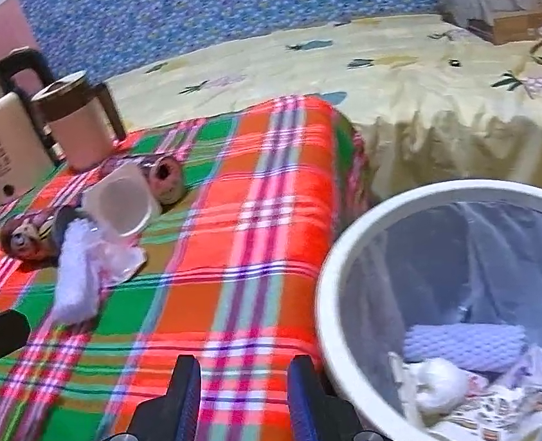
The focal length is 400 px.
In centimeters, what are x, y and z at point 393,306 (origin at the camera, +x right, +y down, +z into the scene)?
(10.5, 7.0, 32.0)

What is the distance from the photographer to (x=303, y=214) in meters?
0.316

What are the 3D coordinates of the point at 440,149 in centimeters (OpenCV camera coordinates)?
(28.5, -12.6, 62.2)

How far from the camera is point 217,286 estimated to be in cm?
27.0

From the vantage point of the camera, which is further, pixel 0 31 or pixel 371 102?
pixel 0 31

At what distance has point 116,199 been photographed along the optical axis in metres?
0.332

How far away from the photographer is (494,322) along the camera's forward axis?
328 mm

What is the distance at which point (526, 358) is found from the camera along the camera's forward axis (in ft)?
0.784

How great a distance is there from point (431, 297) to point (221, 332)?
21.1 cm

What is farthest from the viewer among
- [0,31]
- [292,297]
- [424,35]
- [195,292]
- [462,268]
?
[0,31]

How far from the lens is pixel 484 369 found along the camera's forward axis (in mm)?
290

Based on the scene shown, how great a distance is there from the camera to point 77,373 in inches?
8.93

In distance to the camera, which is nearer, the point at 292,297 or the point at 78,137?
the point at 292,297

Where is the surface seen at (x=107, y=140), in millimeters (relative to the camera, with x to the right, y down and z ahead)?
(-240, -124, 548)

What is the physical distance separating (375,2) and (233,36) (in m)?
0.575

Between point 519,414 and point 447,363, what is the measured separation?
0.074 metres

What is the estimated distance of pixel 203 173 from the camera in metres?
0.420

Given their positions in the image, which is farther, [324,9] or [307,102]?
[324,9]

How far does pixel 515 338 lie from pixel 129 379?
30.7 centimetres

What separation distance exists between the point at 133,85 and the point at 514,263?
132.9 centimetres

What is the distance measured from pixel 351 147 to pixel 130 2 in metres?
1.316

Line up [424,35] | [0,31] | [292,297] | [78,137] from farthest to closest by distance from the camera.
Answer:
[0,31] → [424,35] → [78,137] → [292,297]

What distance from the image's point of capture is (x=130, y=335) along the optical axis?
0.248m
